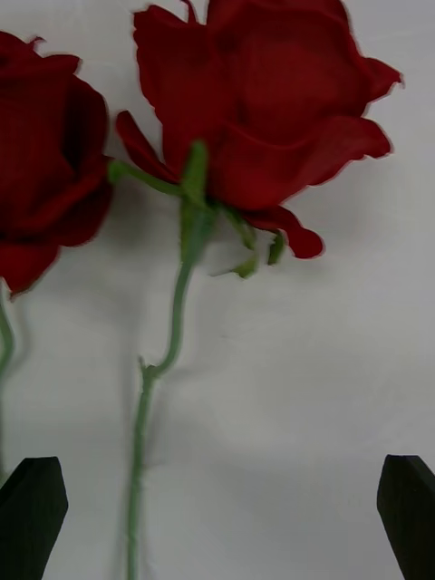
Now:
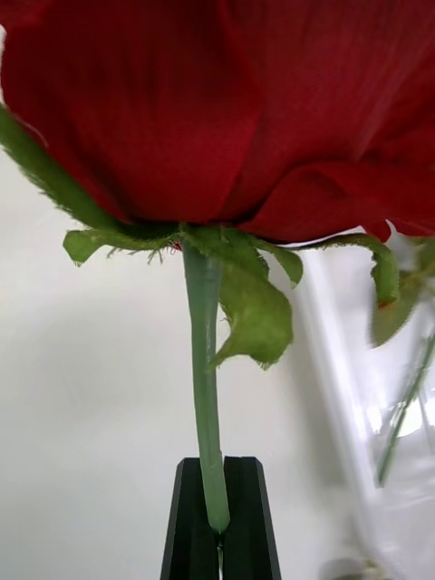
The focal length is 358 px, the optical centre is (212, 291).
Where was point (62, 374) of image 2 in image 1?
[313, 292]
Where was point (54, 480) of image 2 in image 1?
[222, 433]
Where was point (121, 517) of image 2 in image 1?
[283, 510]
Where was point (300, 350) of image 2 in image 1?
out of view
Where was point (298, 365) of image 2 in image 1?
out of view
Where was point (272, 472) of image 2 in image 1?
out of view
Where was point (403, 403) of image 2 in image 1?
out of view
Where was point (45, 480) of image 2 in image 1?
[209, 428]
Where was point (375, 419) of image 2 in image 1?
out of view
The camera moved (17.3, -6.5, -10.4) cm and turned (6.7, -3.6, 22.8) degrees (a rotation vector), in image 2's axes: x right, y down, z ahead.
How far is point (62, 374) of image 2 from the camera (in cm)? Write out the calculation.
Same point in image 1: (313, 292)
Lens distortion: small
Corrected for the turn = (313, 292) rotated by (-6.7, 3.6, -22.8) degrees = (338, 289)
Disparity in x = 338 - 62 = 276 px
Pixels from centre = 338 - 212 = 126 px
Depth = (focal length * move right - pixels from centre * move ahead) / disparity = (358 * 17.3 - 126 * (-10.4)) / 276 = (6193.4 - (-1310.4)) / 276 = 7503.8 / 276 = 27.2 cm
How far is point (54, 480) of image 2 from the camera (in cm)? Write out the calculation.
Same point in image 1: (222, 433)
Lens distortion: small
Corrected for the turn = (222, 433) rotated by (-6.7, 3.6, -22.8) degrees = (312, 464)
Disparity in x = 312 - 54 = 258 px
Pixels from centre = 312 - 212 = 100 px
Depth = (focal length * move right - pixels from centre * move ahead) / disparity = (358 * 17.3 - 100 * (-10.4)) / 258 = (6193.4 - (-1040)) / 258 = 7233.4 / 258 = 28.0 cm
